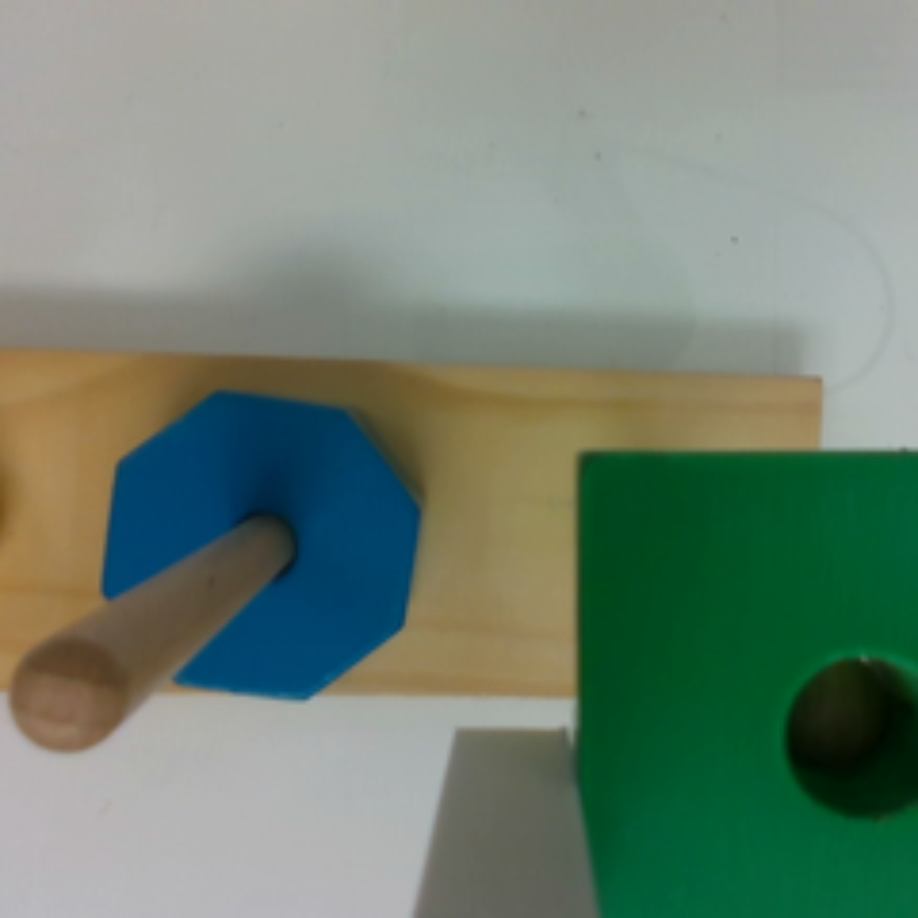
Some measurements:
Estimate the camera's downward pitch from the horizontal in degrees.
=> Approximately 87 deg.
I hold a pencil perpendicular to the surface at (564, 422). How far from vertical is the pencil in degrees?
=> Approximately 1 deg.
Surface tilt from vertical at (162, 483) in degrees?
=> Approximately 88 deg.
